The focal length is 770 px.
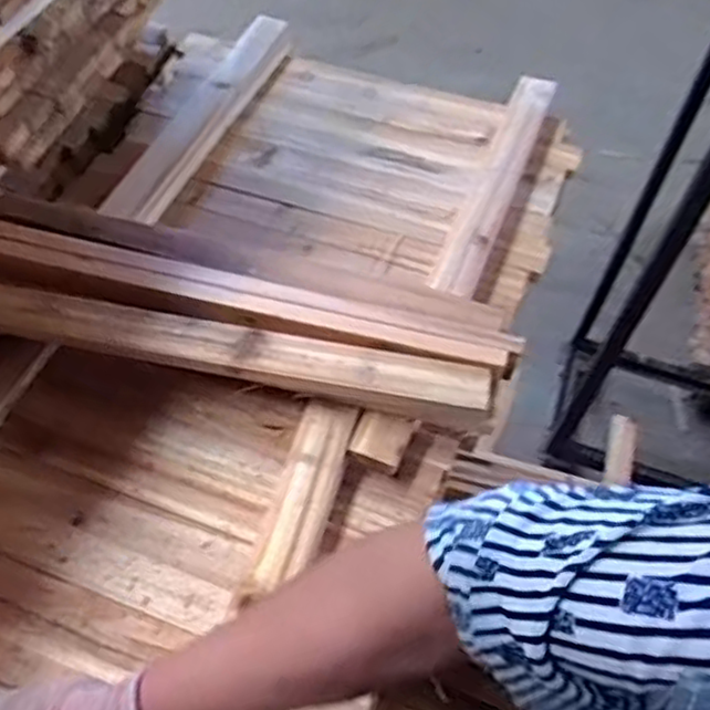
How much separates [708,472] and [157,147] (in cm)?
202.5

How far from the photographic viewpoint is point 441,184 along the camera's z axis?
0.873 m

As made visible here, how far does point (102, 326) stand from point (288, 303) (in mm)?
161

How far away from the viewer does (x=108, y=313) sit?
25.82 inches

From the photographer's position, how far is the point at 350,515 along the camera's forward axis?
0.631 m

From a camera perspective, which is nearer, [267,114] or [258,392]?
[258,392]

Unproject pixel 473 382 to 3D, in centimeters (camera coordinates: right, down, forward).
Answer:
(9.5, 2.2, 63.1)

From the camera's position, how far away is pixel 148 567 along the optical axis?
59.0 cm

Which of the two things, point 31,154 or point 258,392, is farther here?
point 31,154

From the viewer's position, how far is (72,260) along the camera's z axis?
68.8 cm

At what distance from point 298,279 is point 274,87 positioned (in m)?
0.369

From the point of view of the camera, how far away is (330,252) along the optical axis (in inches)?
31.99

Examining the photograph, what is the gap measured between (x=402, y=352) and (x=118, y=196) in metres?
0.400

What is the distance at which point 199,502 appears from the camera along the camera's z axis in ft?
2.067

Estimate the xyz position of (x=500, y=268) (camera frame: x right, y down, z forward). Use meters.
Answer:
(0.147, -0.088, 0.805)

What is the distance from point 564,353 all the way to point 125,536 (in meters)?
2.057

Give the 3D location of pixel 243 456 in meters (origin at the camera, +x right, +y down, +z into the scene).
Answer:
(-0.097, 0.088, 0.658)

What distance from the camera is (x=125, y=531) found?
0.607 metres

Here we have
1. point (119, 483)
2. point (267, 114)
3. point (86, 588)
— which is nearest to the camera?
point (86, 588)

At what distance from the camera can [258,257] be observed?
0.737 metres

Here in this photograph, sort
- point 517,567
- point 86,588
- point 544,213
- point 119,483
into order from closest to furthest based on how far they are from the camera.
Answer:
point 517,567 → point 86,588 → point 119,483 → point 544,213

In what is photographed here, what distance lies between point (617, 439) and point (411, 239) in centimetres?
102.7

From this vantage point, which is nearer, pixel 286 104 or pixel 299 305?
pixel 299 305
